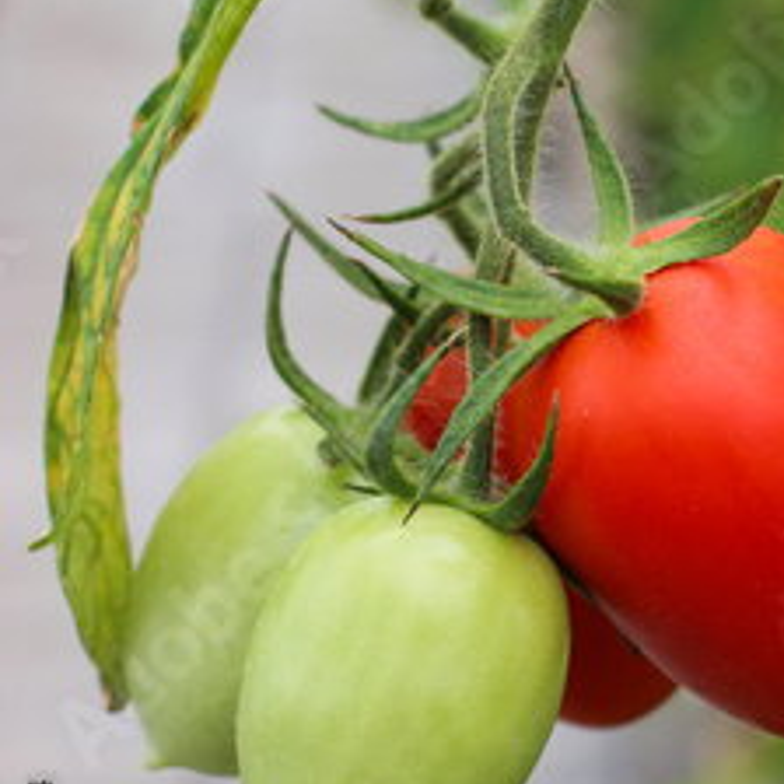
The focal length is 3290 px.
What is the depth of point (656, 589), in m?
0.454
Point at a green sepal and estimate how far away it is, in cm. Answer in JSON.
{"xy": [460, 285], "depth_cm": 45.0}
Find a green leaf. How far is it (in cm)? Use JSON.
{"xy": [110, 281], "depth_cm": 44.1}
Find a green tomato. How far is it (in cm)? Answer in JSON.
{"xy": [393, 705], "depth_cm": 43.7}
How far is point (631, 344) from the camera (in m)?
0.460
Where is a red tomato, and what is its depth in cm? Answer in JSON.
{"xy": [761, 495], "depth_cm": 45.2}
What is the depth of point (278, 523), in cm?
47.7
